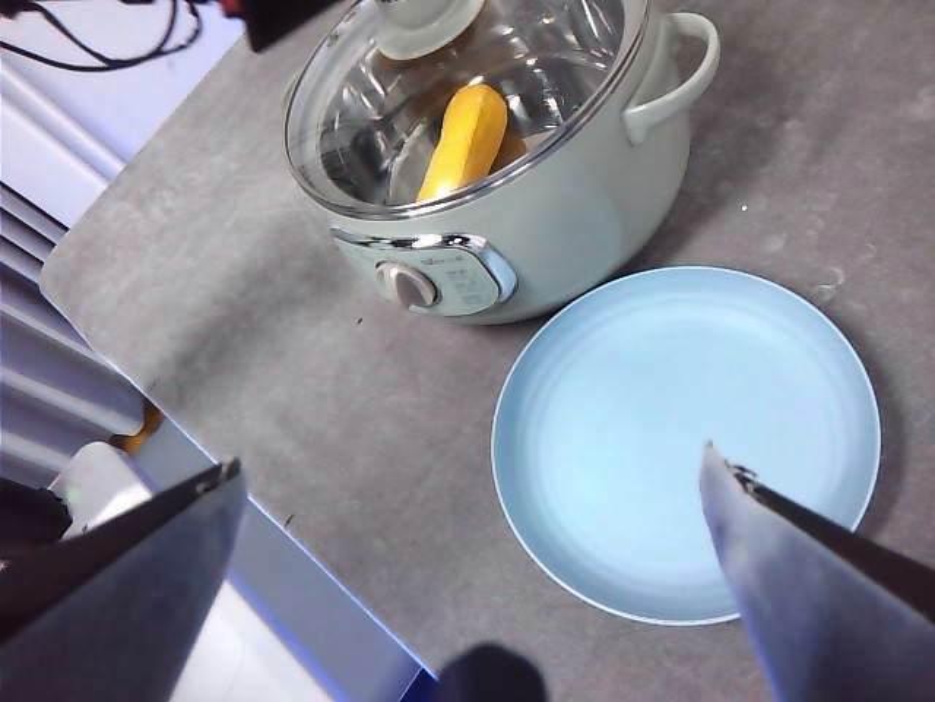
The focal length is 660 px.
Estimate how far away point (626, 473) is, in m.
0.368
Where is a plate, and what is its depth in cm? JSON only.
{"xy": [669, 359], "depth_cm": 38.8}
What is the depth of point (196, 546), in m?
0.108
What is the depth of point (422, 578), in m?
0.393
